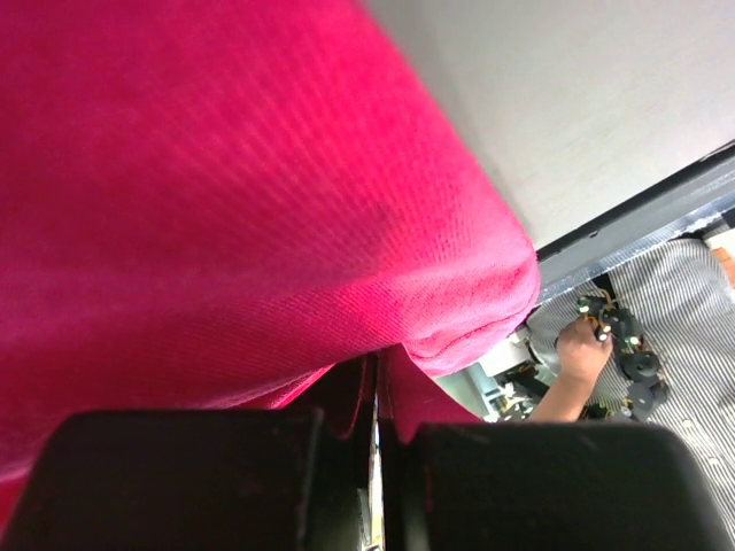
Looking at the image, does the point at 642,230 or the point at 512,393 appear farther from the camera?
the point at 512,393

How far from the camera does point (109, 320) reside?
0.090 metres

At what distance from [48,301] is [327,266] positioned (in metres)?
0.055

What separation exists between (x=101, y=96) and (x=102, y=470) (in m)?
0.057

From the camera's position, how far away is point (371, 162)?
92mm

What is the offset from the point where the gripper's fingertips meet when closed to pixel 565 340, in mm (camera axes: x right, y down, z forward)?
(392, 112, 764)

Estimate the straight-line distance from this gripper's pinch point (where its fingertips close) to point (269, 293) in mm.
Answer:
55

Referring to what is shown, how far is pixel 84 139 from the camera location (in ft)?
0.228

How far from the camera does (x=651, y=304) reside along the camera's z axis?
2.960 feet

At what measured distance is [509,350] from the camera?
3.350ft

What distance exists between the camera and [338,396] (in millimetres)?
86

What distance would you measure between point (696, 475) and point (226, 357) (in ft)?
0.318

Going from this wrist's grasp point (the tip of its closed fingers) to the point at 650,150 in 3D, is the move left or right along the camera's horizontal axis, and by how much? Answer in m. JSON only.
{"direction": "right", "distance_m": 0.086}

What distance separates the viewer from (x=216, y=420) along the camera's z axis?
1.35 inches

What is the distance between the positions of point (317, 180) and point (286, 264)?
0.021m

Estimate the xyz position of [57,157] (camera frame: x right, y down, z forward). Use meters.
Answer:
(-0.050, -0.019, 0.070)

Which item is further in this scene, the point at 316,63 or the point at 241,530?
the point at 316,63

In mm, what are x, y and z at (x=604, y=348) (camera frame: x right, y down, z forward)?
(453, 141, 873)

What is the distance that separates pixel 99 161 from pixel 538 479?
0.251 feet

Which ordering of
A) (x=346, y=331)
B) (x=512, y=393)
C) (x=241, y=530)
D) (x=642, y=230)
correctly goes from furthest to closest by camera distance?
(x=512, y=393), (x=642, y=230), (x=346, y=331), (x=241, y=530)

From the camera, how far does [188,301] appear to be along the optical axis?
9.4cm

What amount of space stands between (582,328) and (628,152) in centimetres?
85.0

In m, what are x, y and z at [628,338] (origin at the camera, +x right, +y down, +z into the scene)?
(0.505, 0.122, 0.881)

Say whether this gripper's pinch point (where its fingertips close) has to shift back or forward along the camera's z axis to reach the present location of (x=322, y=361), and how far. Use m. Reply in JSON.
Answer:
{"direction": "back", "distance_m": 0.025}

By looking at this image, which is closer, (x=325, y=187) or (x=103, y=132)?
(x=103, y=132)

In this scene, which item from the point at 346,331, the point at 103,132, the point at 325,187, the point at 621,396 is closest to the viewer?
the point at 103,132

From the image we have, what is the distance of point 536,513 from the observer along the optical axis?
1.17 inches
